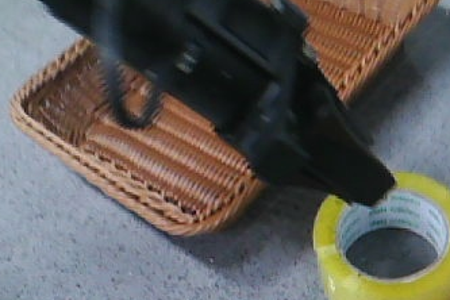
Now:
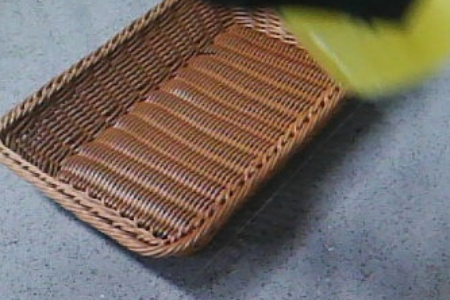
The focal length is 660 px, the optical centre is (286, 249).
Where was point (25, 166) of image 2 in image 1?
[48, 137]
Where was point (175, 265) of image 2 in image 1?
[204, 242]
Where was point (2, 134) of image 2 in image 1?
[24, 102]
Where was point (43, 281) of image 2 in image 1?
[70, 257]
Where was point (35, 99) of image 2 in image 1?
[58, 64]
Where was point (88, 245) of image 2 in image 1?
[115, 220]
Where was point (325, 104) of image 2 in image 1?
[362, 69]
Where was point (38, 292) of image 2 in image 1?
[65, 269]
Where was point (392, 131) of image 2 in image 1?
[434, 97]
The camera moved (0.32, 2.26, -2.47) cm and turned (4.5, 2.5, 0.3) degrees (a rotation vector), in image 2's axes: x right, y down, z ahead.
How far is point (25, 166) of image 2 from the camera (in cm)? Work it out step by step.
In image 1: (48, 137)
Lens distortion: small
Corrected for the turn = (48, 137) rotated by (-4.5, -2.5, -0.3) degrees = (17, 190)
Disparity in y = 190 - 166 = 24 px
Pixels from centre = 190 - 249 = -59 px
Depth = (focal length × move down - pixels from centre × move ahead) / disparity = (660 × 2.26 - (-59) × (-2.47)) / 24 = (1491.6 - 145.73) / 24 = 1345.87 / 24 = 56.1 cm
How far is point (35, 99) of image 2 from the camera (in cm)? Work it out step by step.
In image 1: (58, 64)
Lens distortion: small
Corrected for the turn = (58, 64) rotated by (-4.5, -2.5, -0.3) degrees = (29, 118)
Disparity in y = 118 - 99 = 19 px
Pixels from centre = 118 - 249 = -131 px
Depth = (focal length × move down - pixels from centre × move ahead) / disparity = (660 × 2.26 - (-131) × (-2.47)) / 19 = (1491.6 - 323.57) / 19 = 1168.03 / 19 = 61.5 cm
